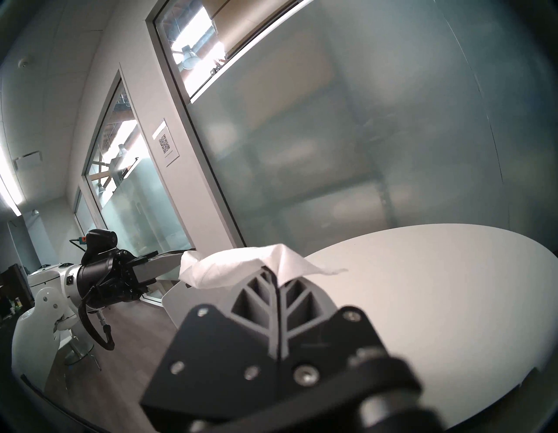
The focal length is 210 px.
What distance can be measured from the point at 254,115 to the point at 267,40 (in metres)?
0.358

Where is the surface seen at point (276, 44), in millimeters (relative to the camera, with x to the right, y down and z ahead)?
(6, -776, 883)

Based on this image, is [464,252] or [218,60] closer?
[464,252]

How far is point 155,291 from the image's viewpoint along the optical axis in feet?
11.912

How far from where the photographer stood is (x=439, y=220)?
2.582 feet

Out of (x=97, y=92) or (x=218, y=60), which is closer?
(x=218, y=60)

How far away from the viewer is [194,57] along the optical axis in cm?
117.7

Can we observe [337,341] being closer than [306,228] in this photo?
Yes

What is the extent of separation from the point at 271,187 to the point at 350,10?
0.890 metres

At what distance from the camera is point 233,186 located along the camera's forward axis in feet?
4.474

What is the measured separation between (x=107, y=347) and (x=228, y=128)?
117.2 cm

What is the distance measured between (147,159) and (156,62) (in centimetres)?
93.1

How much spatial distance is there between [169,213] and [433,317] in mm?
2109

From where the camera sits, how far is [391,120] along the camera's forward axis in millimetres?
762

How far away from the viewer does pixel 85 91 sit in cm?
197.9

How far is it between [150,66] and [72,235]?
582.8 cm

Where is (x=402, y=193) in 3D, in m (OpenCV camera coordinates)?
(0.531, -0.085, 0.843)

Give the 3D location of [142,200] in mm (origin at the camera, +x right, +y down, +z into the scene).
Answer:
(-1491, -159, 2255)

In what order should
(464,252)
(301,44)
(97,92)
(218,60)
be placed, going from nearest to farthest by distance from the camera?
(464,252), (301,44), (218,60), (97,92)

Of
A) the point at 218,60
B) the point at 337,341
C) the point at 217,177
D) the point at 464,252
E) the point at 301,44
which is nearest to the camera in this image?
the point at 337,341

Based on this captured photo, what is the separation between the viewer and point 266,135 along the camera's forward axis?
1095 millimetres

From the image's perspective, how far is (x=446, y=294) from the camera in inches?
16.77

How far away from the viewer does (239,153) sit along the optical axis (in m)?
1.235
